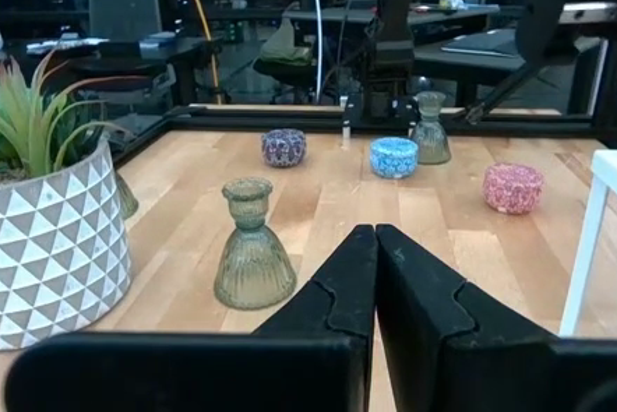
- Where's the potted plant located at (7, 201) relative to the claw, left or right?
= left
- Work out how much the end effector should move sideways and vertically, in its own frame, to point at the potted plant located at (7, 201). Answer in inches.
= left by 8.4, down by 2.4
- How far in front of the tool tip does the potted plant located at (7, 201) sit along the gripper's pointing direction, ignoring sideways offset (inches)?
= 6.2
